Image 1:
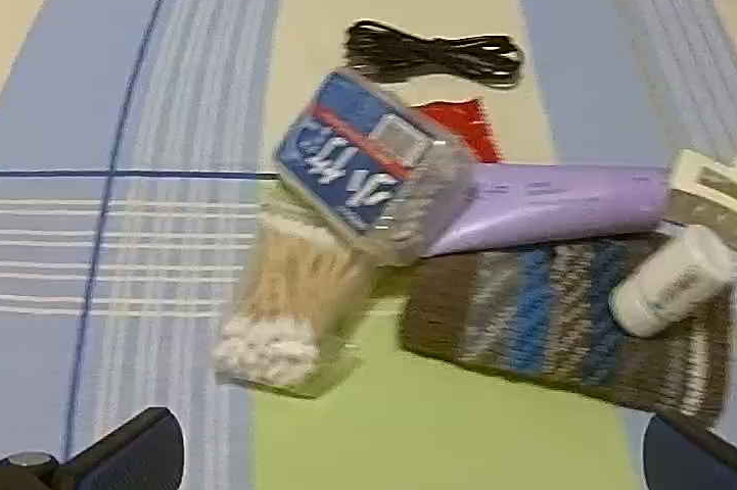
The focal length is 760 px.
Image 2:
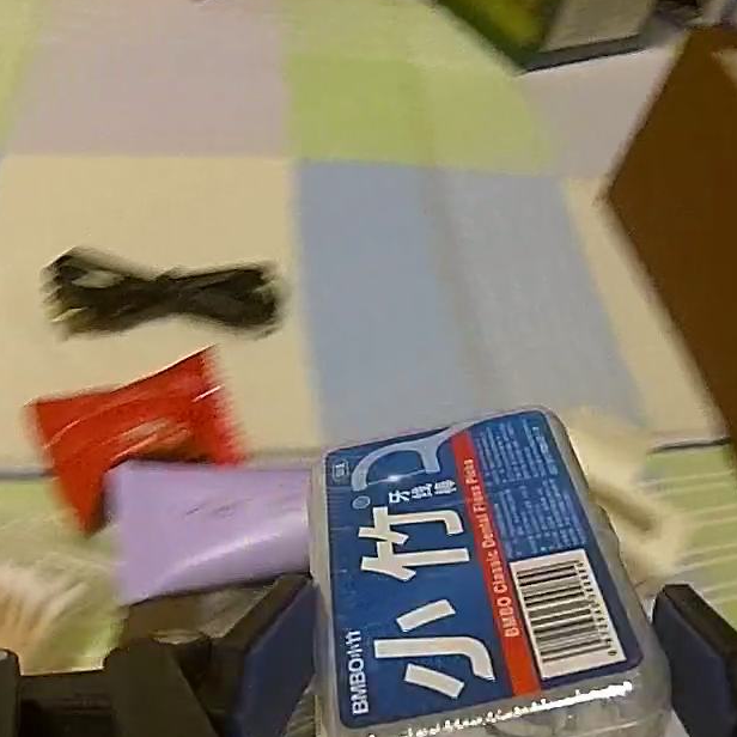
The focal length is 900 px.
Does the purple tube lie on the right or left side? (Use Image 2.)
Left
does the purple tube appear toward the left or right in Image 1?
Right
